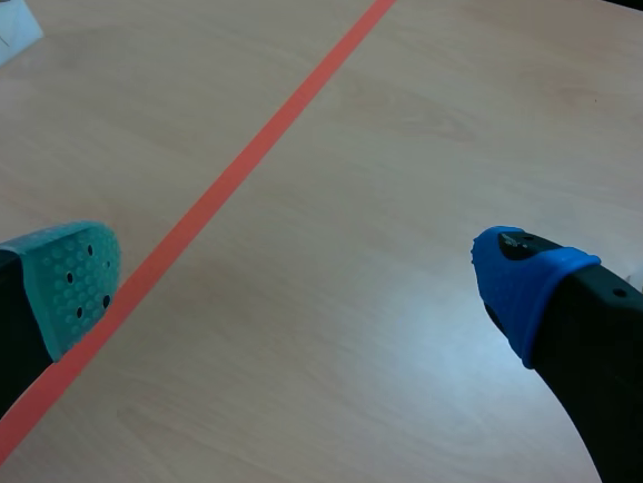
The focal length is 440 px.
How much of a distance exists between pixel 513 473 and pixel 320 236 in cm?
20.4

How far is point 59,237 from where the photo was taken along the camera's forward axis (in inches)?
3.63

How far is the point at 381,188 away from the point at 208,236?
147 mm

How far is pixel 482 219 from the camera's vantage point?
0.350 meters

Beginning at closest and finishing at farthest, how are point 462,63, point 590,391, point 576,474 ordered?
point 590,391 < point 576,474 < point 462,63

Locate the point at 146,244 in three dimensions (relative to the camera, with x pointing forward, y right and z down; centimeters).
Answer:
(34.2, -13.6, 0.2)

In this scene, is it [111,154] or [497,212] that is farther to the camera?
[111,154]

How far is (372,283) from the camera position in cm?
32.3

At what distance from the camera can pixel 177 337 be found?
0.304m

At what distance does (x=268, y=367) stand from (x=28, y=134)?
0.314 m

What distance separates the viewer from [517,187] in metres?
0.366

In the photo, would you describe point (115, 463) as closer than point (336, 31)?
Yes

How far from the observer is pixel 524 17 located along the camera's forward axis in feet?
1.598

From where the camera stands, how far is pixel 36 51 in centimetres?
46.1

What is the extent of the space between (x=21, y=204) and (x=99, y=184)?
0.202ft

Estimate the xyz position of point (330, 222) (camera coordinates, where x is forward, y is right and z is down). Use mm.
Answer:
(351, 8, -16)

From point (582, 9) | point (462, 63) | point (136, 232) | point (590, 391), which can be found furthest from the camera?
point (582, 9)

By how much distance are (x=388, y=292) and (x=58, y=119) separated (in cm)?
34.4

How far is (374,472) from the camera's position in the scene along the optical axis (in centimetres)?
26.1

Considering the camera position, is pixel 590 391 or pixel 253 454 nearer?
pixel 590 391

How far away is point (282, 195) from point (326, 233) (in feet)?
0.172

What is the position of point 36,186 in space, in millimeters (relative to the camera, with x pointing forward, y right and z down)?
(369, -239, -46)

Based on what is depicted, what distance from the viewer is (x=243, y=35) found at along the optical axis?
0.477 m
